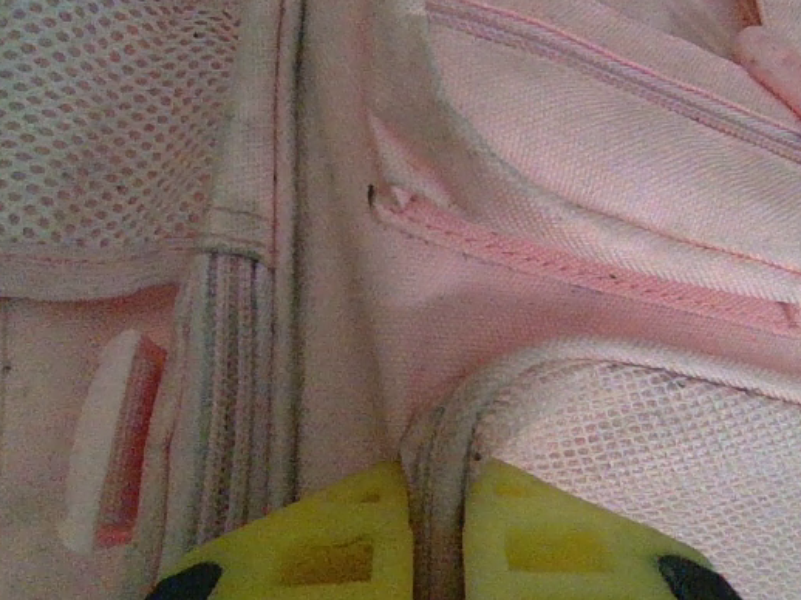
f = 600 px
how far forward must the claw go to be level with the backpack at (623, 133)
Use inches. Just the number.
1.4
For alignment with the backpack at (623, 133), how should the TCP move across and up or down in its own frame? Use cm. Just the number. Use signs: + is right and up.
(+3.2, +4.8)
